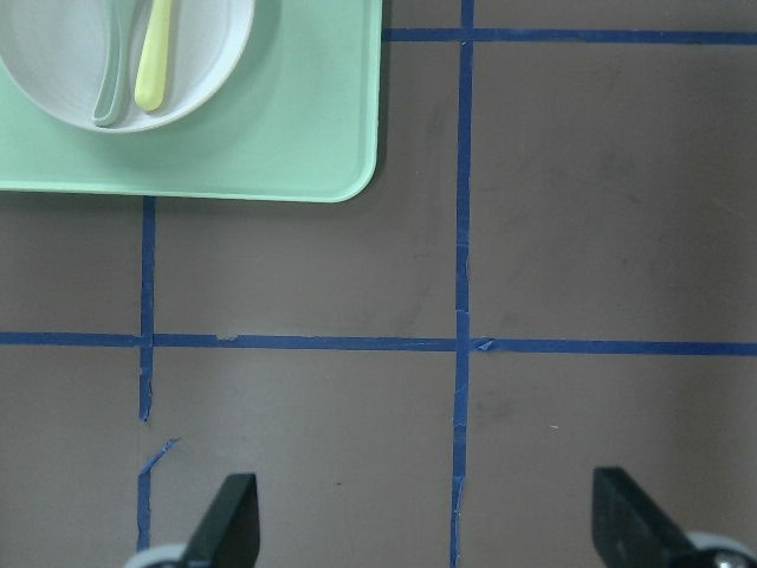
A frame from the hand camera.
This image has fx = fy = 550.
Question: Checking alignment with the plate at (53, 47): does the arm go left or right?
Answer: left

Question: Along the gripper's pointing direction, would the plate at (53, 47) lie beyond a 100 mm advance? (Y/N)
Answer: Y.

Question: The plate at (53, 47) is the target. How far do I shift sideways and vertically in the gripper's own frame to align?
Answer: 264 mm left / 211 mm up.

